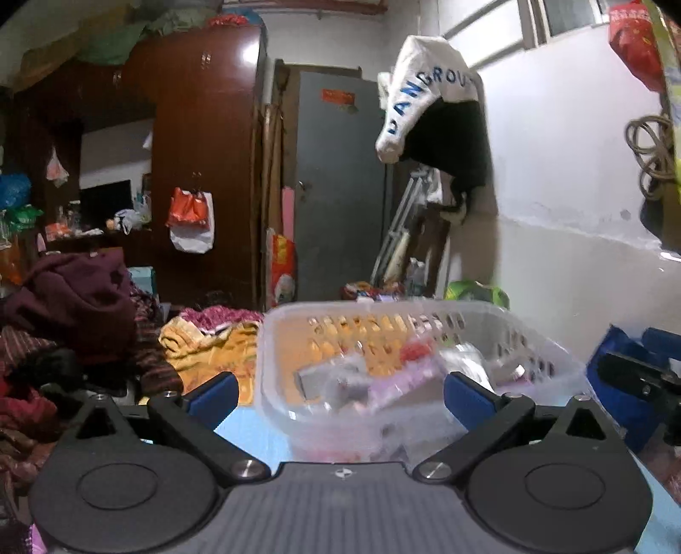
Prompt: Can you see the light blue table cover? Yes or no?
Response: yes

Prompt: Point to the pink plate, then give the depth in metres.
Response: not in frame

